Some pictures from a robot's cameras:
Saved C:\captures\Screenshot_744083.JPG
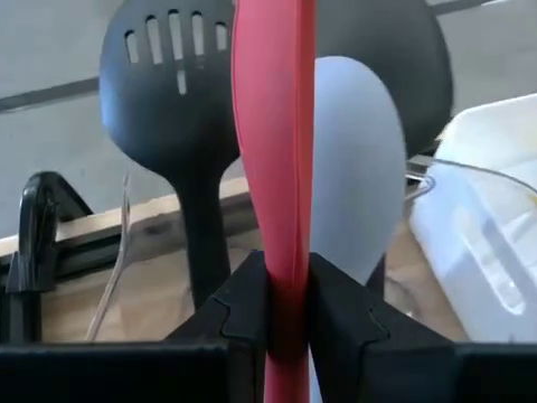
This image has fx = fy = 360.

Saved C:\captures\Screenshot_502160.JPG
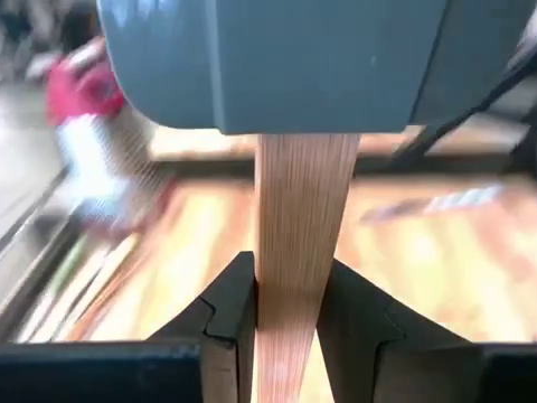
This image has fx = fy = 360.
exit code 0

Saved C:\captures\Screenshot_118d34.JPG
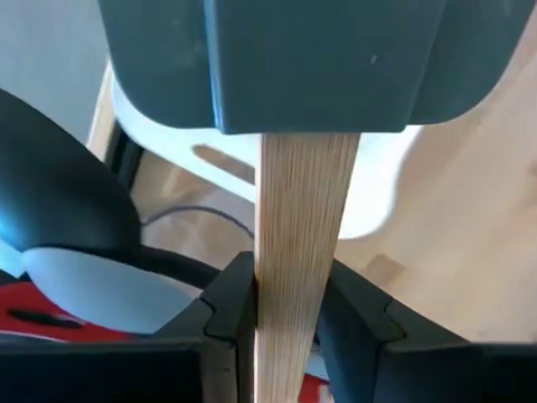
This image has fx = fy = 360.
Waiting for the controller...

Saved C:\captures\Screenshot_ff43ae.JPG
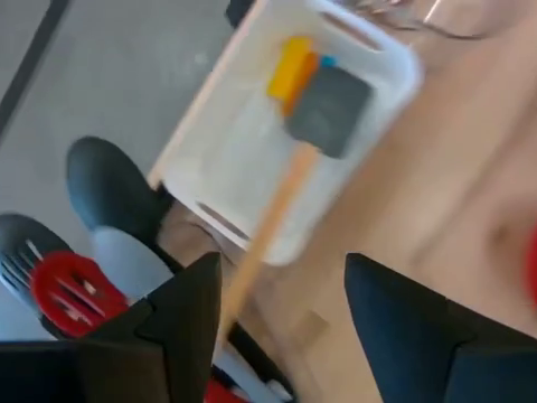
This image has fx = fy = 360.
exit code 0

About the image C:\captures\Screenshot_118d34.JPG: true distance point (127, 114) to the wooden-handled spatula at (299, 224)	5.0 inches
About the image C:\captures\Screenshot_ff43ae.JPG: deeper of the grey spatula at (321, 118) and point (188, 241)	point (188, 241)
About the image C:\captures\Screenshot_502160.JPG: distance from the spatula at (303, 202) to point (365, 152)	25.4 inches
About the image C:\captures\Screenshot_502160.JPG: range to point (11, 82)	149.3 inches
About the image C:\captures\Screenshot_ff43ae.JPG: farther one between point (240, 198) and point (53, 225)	point (53, 225)
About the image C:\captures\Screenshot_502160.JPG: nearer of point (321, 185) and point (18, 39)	point (321, 185)
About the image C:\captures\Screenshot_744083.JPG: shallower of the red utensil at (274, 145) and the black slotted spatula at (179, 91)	the red utensil
